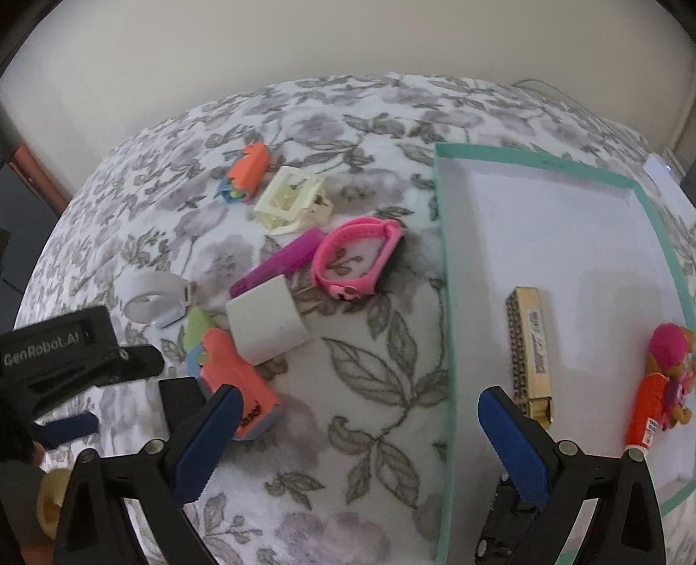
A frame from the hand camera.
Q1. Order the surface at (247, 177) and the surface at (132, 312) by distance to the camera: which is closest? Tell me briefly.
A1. Looks like the surface at (132, 312).

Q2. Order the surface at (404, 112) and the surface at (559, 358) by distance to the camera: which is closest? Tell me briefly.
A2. Looks like the surface at (559, 358).

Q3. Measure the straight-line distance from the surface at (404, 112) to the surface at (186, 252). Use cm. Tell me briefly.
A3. I'd say 27.8 cm.

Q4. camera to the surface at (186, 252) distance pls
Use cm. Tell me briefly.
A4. It's 23.4 cm away.

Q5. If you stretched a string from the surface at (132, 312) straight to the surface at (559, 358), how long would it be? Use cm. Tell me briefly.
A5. Roughly 31.2 cm.

